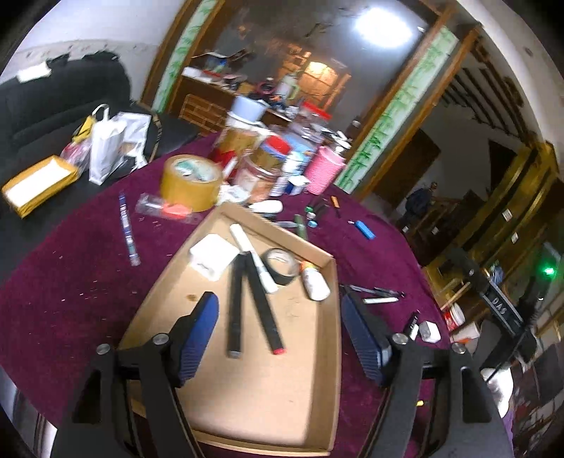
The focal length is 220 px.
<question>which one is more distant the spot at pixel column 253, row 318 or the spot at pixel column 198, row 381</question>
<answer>the spot at pixel column 253, row 318</answer>
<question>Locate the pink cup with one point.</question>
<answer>column 323, row 169</answer>
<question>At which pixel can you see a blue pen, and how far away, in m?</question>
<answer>column 127, row 229, 0.229 meters</answer>
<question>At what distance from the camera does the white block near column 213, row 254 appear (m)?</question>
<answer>0.260 meters</answer>
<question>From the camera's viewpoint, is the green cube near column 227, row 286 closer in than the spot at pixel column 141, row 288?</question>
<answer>I can't see the green cube here.</answer>
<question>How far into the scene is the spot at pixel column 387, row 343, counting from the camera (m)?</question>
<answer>0.072 meters</answer>
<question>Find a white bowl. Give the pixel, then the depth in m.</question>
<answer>I don't see the white bowl anywhere in the frame.</answer>
